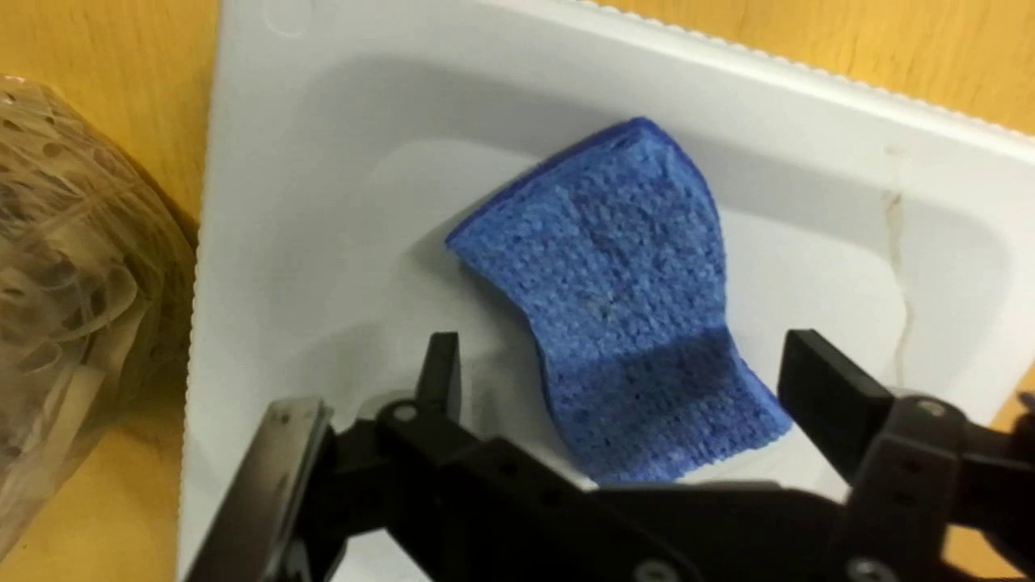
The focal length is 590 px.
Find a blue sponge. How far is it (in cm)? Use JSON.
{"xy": [622, 251], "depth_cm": 16.5}
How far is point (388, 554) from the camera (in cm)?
23.8
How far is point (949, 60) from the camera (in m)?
0.300
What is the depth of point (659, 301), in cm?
17.1
